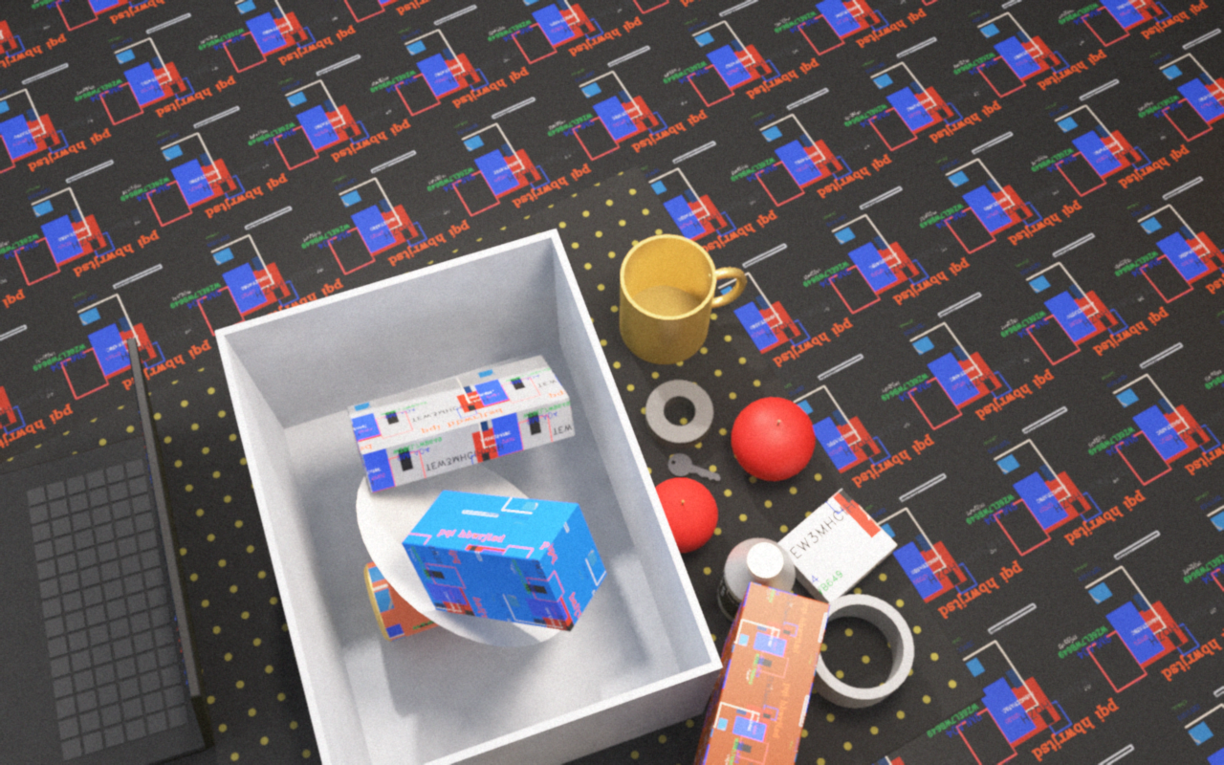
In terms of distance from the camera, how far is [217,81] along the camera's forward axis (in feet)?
8.31

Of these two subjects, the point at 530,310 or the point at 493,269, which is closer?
the point at 493,269

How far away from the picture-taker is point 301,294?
2344mm

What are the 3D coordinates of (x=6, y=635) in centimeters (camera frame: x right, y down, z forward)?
(-55.7, 23.3, 116.8)

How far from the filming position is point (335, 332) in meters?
1.12

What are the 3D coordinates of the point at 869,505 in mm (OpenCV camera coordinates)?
(444, 212, 2186)

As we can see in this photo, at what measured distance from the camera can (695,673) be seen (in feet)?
3.12

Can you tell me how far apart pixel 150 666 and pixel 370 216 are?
1.38 metres

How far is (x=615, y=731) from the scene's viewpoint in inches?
41.90

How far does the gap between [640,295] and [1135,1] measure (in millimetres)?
1814

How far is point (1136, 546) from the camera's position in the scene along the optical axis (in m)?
2.16

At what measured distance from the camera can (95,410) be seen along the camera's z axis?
2250 mm

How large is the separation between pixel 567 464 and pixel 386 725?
297 mm

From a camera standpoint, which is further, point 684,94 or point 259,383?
point 684,94

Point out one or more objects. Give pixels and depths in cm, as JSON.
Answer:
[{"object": "mug", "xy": [669, 291], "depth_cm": 132.2}]

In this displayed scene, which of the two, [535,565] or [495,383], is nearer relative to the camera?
[535,565]

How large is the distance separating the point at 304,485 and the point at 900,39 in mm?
1796

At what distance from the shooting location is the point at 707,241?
7.848ft
